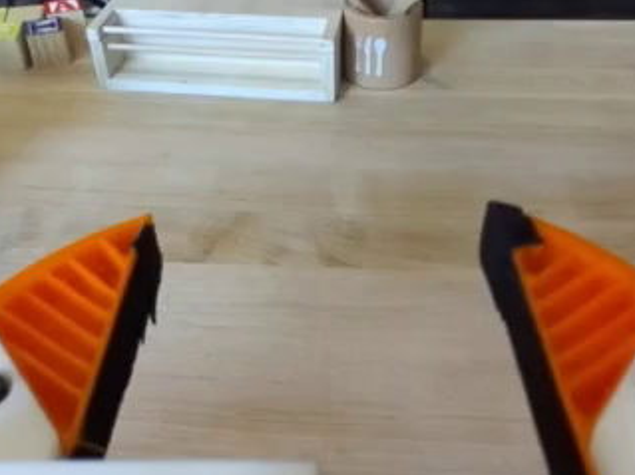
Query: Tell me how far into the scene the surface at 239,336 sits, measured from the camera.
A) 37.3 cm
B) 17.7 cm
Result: A) 37.3 cm
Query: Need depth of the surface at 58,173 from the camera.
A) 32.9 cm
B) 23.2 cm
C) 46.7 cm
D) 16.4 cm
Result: C) 46.7 cm
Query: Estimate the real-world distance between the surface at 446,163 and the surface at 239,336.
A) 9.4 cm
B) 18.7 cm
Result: B) 18.7 cm
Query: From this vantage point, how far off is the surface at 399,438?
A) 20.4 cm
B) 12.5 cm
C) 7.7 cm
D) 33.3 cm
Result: D) 33.3 cm
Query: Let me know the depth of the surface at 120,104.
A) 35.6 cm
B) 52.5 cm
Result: B) 52.5 cm
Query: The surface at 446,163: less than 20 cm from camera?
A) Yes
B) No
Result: B) No
